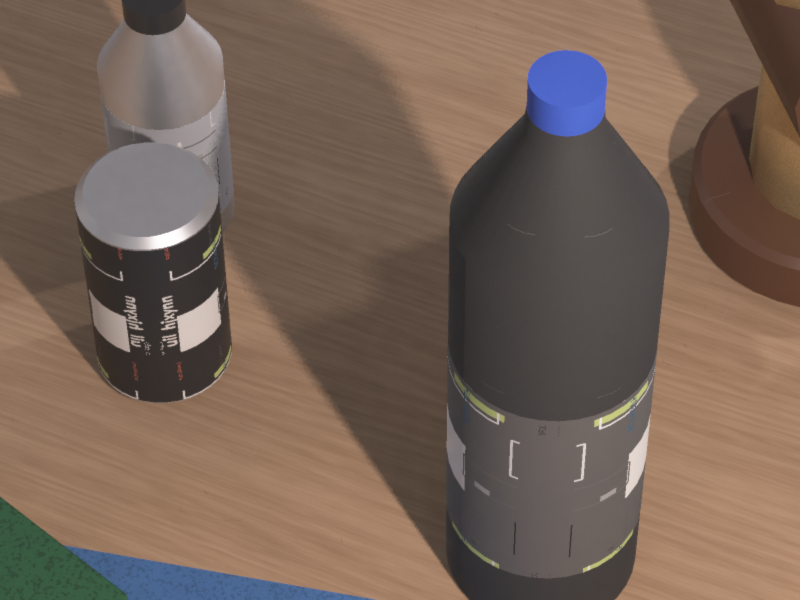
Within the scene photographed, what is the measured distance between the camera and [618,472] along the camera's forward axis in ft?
3.875

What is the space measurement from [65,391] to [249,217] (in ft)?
0.463

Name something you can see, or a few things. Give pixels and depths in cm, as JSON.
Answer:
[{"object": "bottle", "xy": [552, 347], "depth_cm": 109.9}]

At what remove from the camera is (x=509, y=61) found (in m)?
1.487

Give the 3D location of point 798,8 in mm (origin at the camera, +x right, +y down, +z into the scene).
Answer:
(181, -132, 1256)

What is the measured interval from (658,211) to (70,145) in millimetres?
453

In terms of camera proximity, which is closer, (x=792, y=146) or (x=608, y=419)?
(x=608, y=419)

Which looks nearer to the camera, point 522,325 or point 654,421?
point 522,325

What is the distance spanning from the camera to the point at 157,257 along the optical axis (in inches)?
49.32

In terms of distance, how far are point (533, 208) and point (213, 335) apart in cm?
29.4

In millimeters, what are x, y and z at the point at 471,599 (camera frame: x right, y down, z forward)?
(33, 137, 1264)

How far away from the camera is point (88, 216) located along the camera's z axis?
1.256 metres

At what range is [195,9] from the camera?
1.514m

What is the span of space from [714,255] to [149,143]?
0.297 metres

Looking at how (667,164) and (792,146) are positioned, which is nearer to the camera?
(792,146)

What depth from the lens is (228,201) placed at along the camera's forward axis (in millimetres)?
1402

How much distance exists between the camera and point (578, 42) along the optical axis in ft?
4.907

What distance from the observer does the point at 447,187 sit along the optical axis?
1.429 meters
